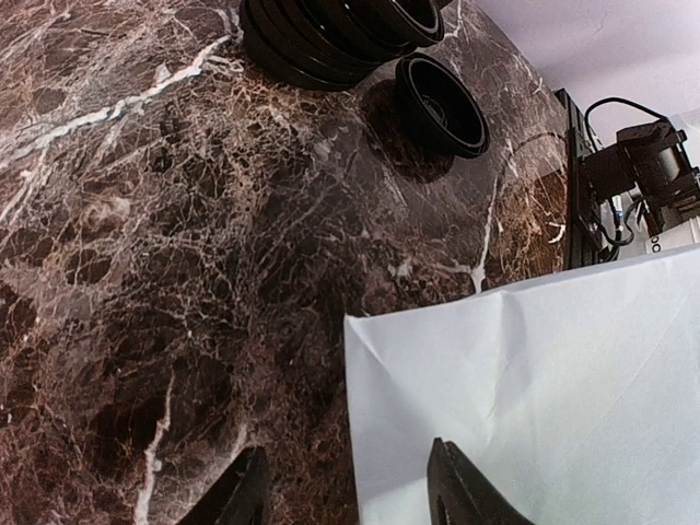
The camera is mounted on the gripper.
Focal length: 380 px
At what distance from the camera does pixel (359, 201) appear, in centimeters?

It's roughly 20.4 centimeters from the lens.

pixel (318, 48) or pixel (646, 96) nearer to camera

Pixel (318, 48) is the nearer one.

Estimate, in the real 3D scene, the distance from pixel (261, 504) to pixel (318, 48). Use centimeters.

It's about 18.2 centimeters.

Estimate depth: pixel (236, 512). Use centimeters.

That's 6.1 centimeters.

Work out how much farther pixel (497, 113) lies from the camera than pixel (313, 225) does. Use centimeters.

Looks like 14.6 centimeters.

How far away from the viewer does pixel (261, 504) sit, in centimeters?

Its depth is about 7.9 centimeters.

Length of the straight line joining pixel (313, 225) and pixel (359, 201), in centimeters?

Looks like 3.4 centimeters.

